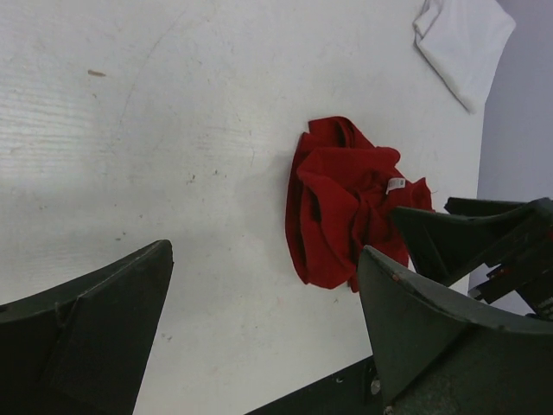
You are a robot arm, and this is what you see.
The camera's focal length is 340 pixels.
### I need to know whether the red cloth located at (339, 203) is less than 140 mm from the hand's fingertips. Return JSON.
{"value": false}

